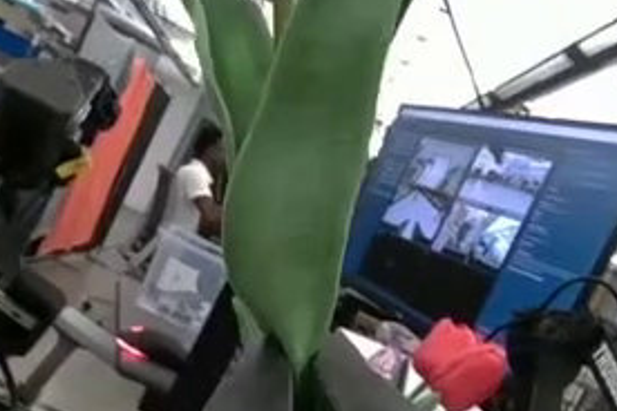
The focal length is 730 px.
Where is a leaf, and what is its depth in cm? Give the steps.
Location: (298, 166)
Edge pixels: (269, 85), (373, 109)
Span in the image = √((373 - 269)² + (109 - 85)²) = 107 px
Real span ≈ 1.5 cm
Depth = focal length · real span / span in the image = 730 · 1.5 / 107 = 10.2 cm
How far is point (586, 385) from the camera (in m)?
0.742
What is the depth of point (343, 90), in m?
0.104
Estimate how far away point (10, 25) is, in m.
4.178
